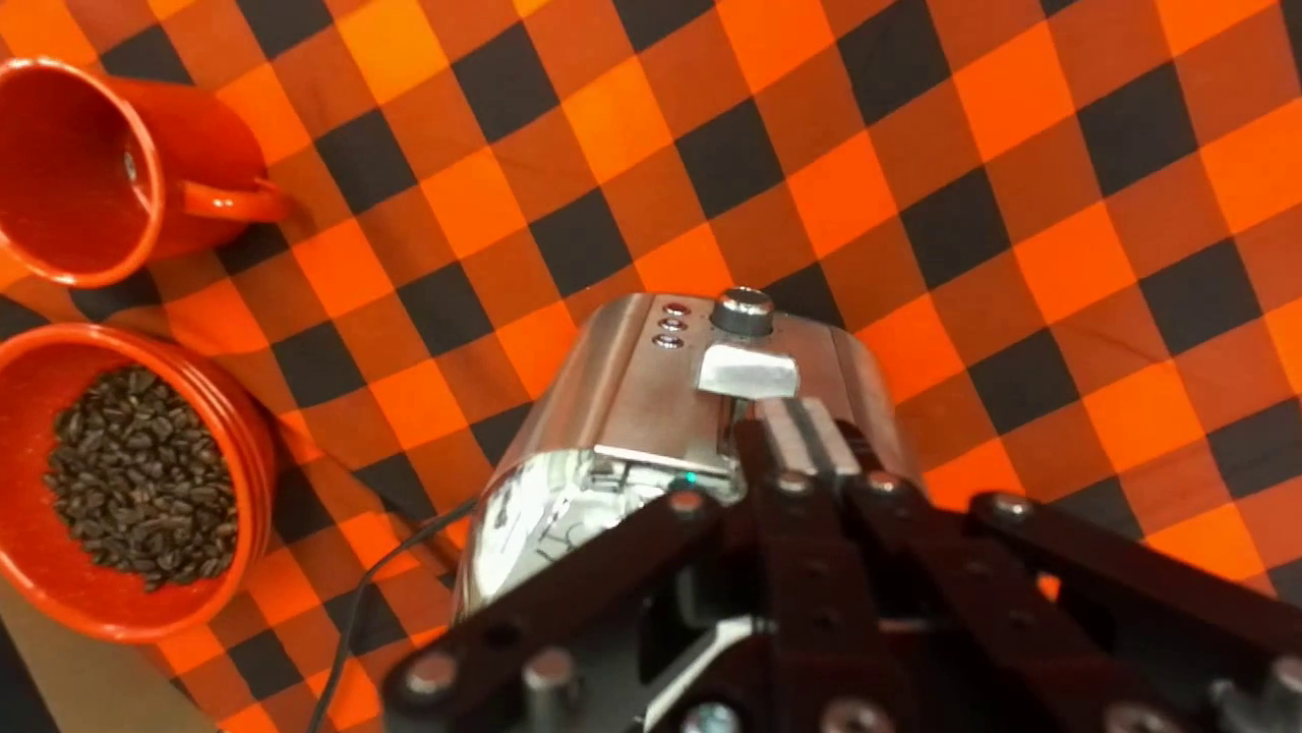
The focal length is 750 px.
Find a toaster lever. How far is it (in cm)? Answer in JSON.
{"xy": [748, 371], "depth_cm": 22.8}
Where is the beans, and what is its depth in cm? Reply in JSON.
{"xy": [148, 478], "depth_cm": 39.1}
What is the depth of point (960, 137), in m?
0.329
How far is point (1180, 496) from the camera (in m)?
0.358
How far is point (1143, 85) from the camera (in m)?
0.313
